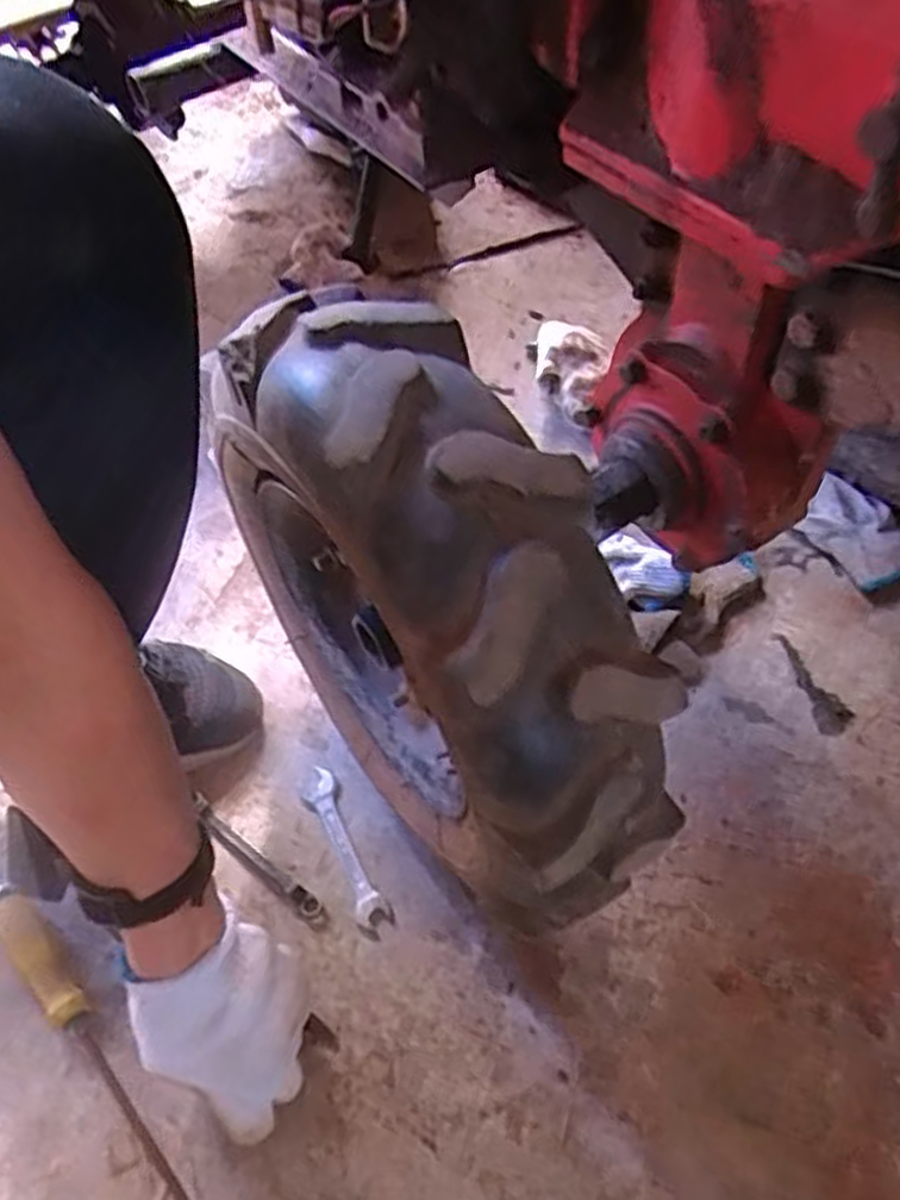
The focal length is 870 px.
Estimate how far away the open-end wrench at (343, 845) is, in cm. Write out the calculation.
Edges: (309, 779), (379, 939)
Actual size across the view ≈ 13.1 cm
Size in the image = √((379 - 309)² + (939 - 779)²) = 175 px
Distance = focal length × actual size / size in the image = 870 × 13.1 / 175 = 65.1 cm
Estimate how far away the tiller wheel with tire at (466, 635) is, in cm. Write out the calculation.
Edges: (294, 291), (606, 906)
Actual size across the view ≈ 39.6 cm
Size in the image = √((606 - 294)² + (906 - 291)²) = 690 px
Distance = focal length × actual size / size in the image = 870 × 39.6 / 690 = 49.9 cm
